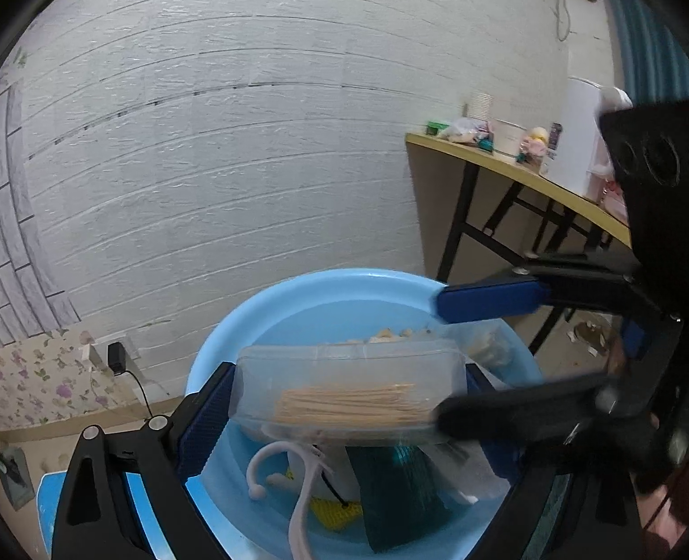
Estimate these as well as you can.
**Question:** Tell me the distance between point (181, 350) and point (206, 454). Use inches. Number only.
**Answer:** 27.1

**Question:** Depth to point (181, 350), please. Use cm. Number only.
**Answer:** 62.3

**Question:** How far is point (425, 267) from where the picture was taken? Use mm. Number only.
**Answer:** 963

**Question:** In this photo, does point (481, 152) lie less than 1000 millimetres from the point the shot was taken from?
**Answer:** Yes.

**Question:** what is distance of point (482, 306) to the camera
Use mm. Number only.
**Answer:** 115

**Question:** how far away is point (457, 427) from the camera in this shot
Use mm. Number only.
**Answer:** 64

